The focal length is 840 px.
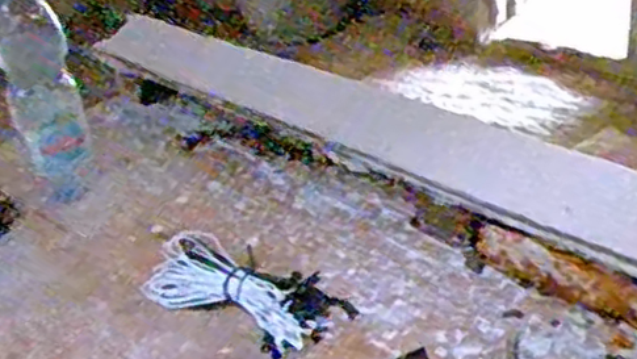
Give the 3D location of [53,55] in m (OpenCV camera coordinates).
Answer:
(-0.249, -0.116, 0.776)

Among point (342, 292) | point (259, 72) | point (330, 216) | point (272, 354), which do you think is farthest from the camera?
point (259, 72)

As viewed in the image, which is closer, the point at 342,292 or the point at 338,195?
the point at 342,292

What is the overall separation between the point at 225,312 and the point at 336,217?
178 mm

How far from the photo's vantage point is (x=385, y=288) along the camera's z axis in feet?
2.20

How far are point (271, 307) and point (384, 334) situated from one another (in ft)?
0.28

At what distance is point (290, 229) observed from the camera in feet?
2.49

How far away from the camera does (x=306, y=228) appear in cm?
75.8

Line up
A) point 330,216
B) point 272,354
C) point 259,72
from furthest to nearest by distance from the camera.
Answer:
point 259,72 → point 330,216 → point 272,354

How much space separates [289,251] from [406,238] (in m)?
0.10

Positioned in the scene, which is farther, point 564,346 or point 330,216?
point 330,216

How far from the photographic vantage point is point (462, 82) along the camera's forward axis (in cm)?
290.5

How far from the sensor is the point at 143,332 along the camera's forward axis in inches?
24.65

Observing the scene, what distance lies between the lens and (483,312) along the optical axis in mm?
642

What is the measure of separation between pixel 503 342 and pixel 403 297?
0.09 meters

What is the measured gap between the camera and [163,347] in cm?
62.0

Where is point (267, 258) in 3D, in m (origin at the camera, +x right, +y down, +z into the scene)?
(-0.045, 0.068, 0.725)

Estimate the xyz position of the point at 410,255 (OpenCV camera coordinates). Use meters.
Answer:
(0.077, 0.064, 0.708)

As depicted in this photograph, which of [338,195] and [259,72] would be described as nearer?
[338,195]

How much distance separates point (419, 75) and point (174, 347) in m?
2.36

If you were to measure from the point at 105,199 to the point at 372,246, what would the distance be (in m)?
0.27

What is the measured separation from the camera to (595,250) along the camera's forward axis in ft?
1.97

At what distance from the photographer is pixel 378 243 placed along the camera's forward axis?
72.5cm
